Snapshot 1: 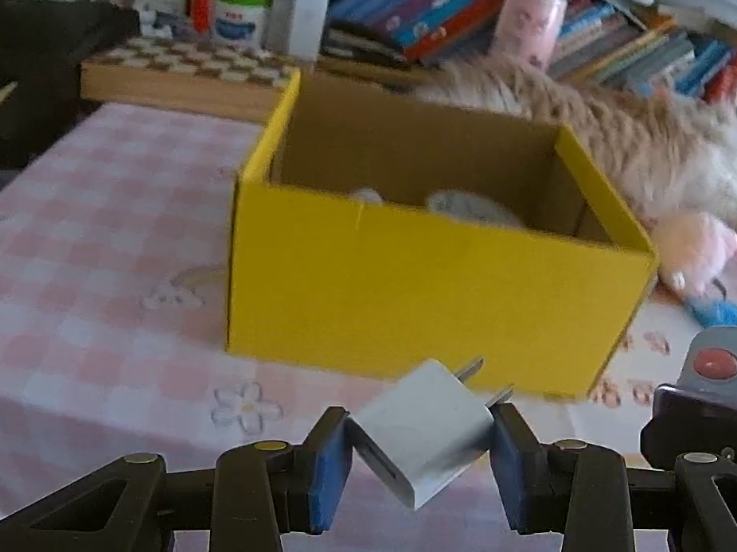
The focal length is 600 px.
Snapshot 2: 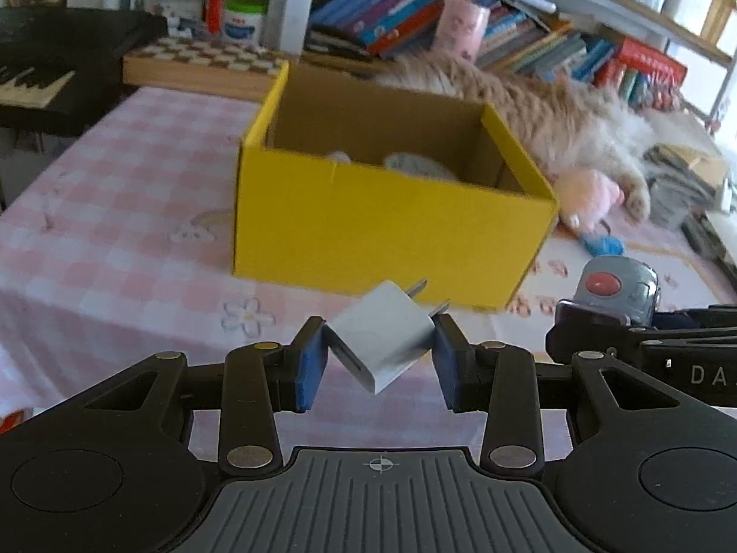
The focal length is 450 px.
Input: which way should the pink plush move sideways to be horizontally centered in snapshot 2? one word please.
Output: left
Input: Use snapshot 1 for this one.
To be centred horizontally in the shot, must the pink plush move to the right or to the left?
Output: left
